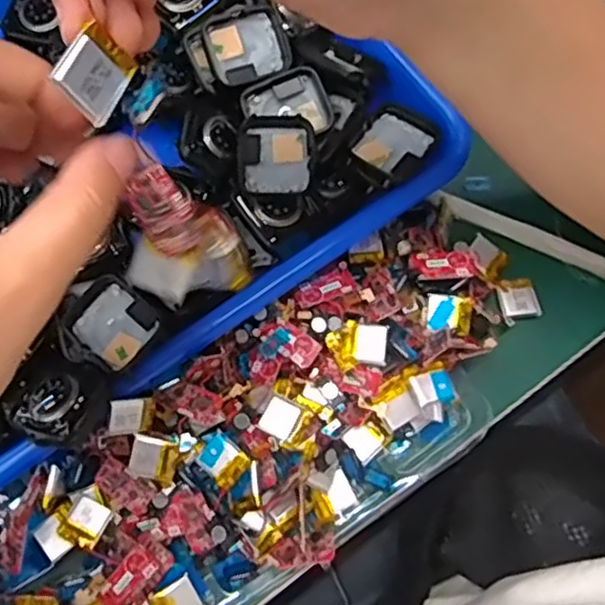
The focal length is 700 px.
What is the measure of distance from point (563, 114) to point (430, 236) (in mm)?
118

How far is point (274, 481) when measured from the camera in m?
0.330

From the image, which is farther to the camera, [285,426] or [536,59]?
[285,426]

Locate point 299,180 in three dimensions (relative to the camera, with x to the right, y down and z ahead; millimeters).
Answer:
(-2, -58, 334)

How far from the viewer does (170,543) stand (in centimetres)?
32.7

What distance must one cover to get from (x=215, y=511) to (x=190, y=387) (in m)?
0.060

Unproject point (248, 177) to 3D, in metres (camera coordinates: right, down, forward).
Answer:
(-0.027, -0.061, 0.336)

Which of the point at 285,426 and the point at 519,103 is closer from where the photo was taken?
the point at 519,103

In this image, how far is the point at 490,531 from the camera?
0.437 m

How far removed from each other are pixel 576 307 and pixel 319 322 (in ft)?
0.456

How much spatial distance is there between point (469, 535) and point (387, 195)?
0.221 meters

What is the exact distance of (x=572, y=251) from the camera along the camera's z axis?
14.86 inches

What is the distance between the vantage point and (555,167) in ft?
0.976

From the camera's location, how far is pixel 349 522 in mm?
330

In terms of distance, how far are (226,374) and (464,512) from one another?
0.626 feet

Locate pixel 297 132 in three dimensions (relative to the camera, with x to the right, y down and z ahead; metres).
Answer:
(-0.003, -0.084, 0.344)

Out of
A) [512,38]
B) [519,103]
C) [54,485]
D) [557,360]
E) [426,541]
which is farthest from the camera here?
[426,541]

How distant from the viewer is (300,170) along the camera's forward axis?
0.336 m

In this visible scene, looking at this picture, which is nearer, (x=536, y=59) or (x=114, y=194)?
(x=114, y=194)

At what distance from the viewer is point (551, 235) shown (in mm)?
378

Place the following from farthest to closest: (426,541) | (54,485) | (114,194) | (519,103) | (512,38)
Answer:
(426,541)
(54,485)
(519,103)
(512,38)
(114,194)

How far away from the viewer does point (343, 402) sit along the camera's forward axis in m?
0.327

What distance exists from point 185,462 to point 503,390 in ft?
0.524
